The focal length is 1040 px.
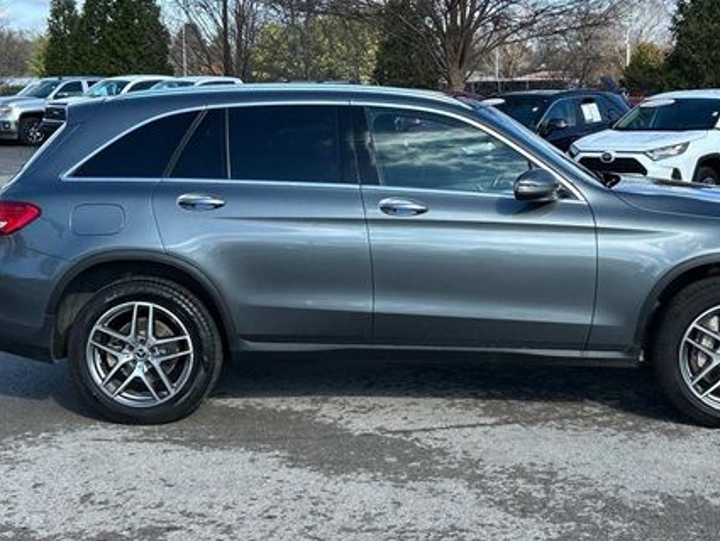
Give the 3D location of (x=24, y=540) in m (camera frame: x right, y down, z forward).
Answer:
(-1.32, 1.06, 4.25)

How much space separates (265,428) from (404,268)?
43.9 inches

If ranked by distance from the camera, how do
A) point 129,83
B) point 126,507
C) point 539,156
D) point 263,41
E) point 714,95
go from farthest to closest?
point 263,41, point 129,83, point 714,95, point 539,156, point 126,507

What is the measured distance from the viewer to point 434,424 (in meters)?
5.49

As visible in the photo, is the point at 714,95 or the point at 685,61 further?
the point at 685,61

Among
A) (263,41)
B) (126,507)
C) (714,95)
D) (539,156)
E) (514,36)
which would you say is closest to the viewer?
(126,507)

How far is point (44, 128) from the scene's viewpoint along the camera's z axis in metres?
29.3

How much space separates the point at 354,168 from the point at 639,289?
1.59 meters

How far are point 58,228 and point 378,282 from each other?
1682 millimetres

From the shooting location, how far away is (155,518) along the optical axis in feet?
14.5

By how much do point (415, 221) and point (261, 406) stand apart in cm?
143

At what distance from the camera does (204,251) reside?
17.7 feet

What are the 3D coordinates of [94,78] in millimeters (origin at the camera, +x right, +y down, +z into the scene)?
(-8063, -5825, 32206)

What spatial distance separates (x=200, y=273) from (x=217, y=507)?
136 cm

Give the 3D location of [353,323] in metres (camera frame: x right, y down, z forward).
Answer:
(-0.03, 0.27, 5.39)

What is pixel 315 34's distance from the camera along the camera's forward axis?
32.3 metres

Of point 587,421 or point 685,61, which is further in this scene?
point 685,61

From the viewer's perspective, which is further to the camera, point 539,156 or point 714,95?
point 714,95

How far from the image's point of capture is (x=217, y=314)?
18.1 ft

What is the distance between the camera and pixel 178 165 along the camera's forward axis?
219 inches

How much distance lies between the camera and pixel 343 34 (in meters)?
31.3

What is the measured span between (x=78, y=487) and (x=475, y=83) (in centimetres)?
3662

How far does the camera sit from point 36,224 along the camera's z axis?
5551 mm
